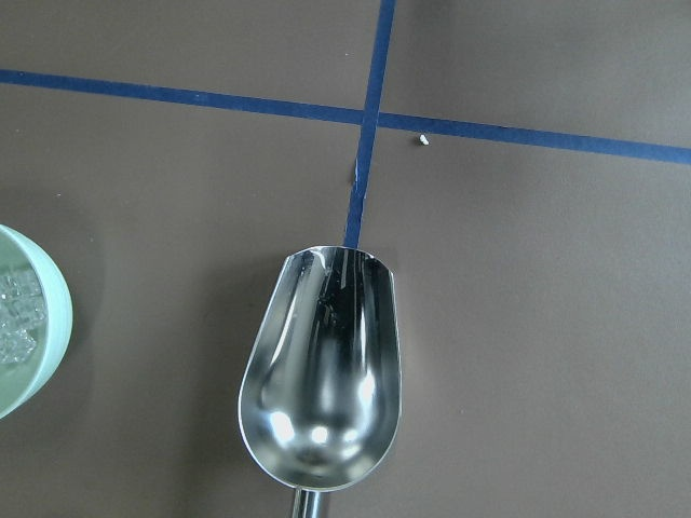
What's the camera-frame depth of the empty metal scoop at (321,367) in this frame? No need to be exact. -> Close to 31 cm.
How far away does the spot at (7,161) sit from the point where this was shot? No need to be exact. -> I'd say 37 cm.
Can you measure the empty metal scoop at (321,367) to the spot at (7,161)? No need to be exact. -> ~28 cm
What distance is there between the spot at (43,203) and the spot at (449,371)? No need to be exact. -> 31 cm
